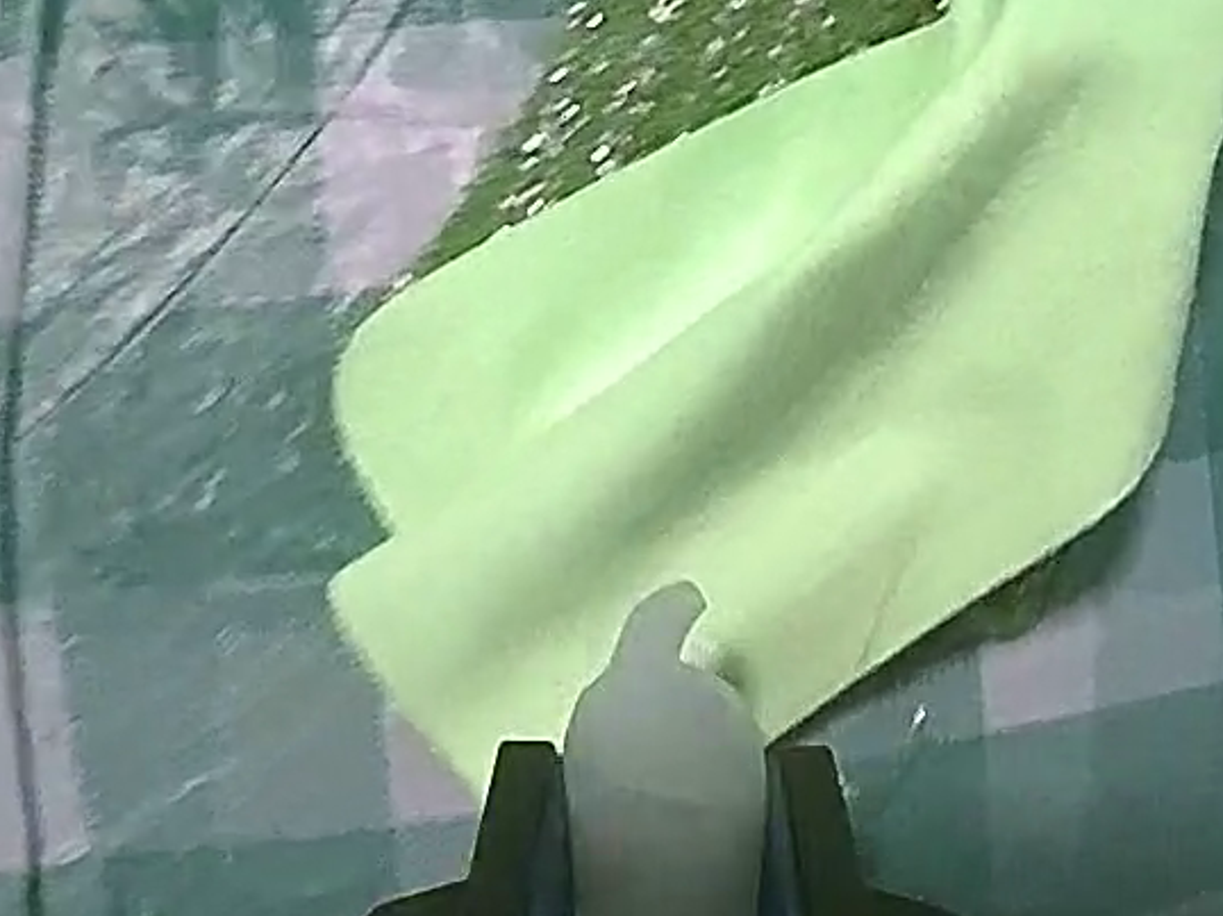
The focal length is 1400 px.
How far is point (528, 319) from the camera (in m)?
0.138
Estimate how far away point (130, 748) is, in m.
0.141
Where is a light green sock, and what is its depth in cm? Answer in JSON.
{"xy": [842, 353], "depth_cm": 12.9}
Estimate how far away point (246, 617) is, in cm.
14.4
